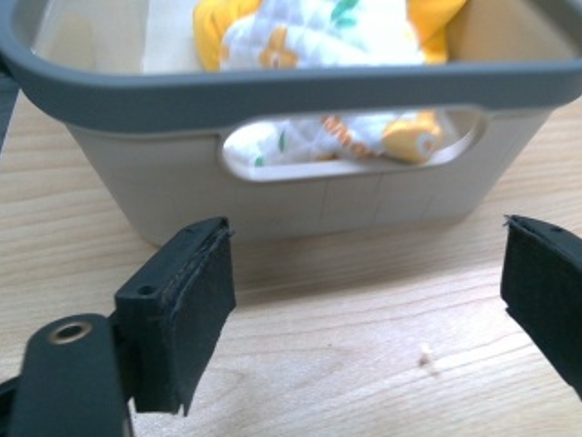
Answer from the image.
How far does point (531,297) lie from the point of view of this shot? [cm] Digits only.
8
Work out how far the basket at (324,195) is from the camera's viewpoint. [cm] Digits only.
15
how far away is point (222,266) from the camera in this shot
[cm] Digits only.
9
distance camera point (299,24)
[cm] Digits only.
15
